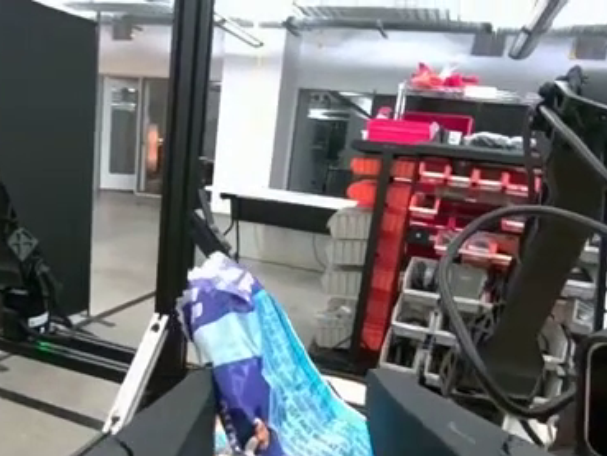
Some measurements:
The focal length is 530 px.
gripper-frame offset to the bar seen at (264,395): left by 0.6 cm / down by 0.0 cm / back by 0.2 cm
